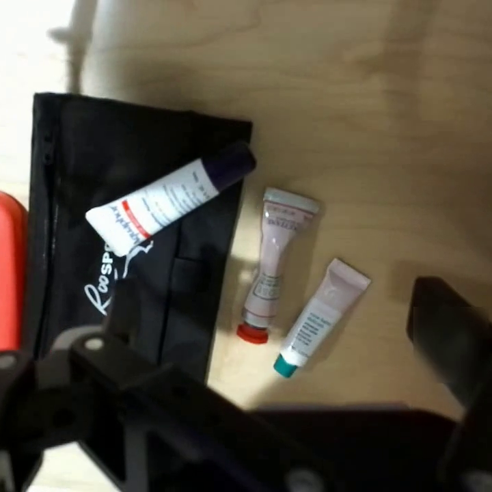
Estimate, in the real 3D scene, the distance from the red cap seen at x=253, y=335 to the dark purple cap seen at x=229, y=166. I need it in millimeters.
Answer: 91 mm.
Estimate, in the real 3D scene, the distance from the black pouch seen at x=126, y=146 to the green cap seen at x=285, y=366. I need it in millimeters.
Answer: 142 mm.
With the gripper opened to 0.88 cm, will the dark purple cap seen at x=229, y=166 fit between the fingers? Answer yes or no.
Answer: No.
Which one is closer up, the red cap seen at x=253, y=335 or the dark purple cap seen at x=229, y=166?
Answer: The dark purple cap.
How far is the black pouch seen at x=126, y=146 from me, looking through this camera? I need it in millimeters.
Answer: 233 mm.
